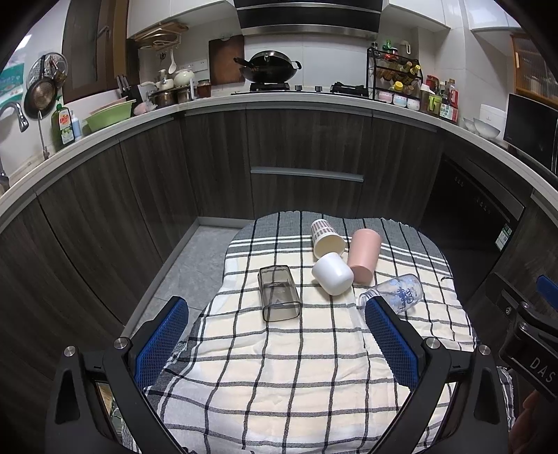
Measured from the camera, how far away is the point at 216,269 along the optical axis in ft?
3.70

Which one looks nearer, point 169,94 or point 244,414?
point 244,414

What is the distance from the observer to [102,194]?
1.869ft

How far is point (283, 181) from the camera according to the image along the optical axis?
43.53 inches

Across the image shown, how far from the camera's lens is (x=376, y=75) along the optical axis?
94.6cm

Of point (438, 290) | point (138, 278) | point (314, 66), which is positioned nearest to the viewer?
point (438, 290)

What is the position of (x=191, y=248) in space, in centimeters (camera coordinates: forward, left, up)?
(125.7, 52.9, -7.4)

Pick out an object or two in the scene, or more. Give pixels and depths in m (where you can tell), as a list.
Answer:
- clear printed bottle [398,292]
- smoky square tumbler [278,293]: 0.416 m
- white cup [332,273]: 0.388 m
- striped cream cup [326,239]: 0.459 m
- checked cloth [279,367]: 0.300 m
- pink cup [363,255]: 0.419 m

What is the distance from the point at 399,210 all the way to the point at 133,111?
1.73m

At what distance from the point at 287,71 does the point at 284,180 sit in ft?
2.09

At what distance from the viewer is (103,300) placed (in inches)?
23.50

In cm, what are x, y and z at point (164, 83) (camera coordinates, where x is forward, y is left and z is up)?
(111.3, 82.4, 111.7)

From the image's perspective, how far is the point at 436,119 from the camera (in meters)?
0.70

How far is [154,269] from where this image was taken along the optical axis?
3.105 feet

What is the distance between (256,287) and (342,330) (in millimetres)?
192

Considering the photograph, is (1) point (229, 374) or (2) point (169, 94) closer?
(1) point (229, 374)

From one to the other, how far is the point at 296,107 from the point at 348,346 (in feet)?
3.09

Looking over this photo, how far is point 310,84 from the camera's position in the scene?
3.933 feet
